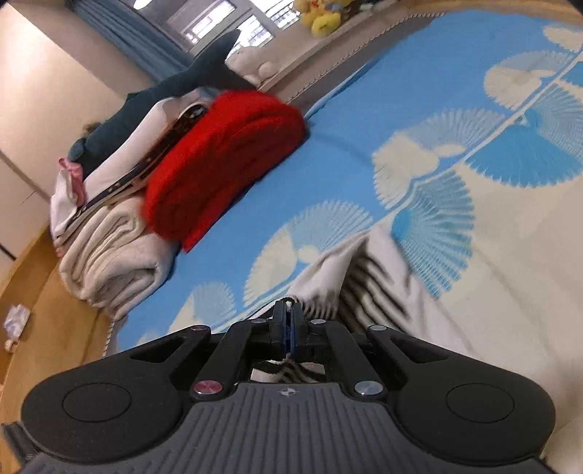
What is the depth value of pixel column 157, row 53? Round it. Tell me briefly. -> Close to 135 centimeters.
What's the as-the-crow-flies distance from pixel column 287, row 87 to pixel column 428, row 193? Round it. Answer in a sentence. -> I get 101 centimeters.
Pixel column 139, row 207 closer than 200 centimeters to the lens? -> Yes
